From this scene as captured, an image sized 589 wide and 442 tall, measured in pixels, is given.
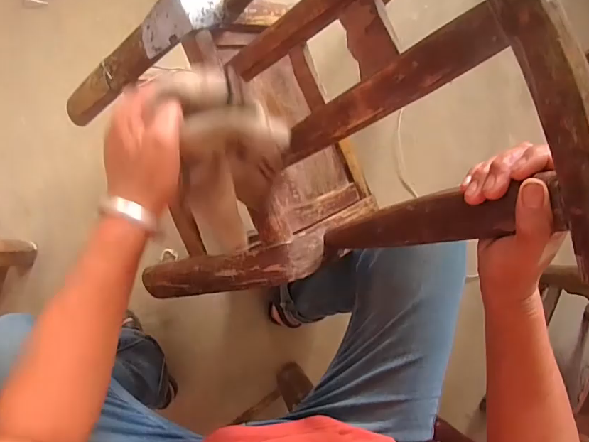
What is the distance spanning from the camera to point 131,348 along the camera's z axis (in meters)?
0.67

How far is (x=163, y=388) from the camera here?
0.71 meters

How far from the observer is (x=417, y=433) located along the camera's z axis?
0.48 m

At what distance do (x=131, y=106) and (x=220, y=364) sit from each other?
0.69 meters

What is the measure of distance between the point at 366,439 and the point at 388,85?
1.198ft

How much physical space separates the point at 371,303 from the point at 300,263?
10.2cm

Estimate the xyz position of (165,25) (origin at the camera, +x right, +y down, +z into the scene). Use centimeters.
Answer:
(-15.1, -24.4, 48.5)

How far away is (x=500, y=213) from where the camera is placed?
0.28m

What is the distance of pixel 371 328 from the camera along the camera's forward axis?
50.5 centimetres

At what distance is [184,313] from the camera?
33.29 inches

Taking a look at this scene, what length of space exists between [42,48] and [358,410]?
3.041ft

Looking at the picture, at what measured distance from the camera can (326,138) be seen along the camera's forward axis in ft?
1.24

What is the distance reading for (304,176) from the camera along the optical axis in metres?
0.58

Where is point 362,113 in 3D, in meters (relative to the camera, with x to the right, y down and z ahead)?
(0.055, -0.083, 0.333)

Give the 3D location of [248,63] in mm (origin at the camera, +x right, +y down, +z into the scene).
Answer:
(-42, -157, 414)

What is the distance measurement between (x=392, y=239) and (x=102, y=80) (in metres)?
0.46

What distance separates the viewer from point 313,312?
0.73 metres
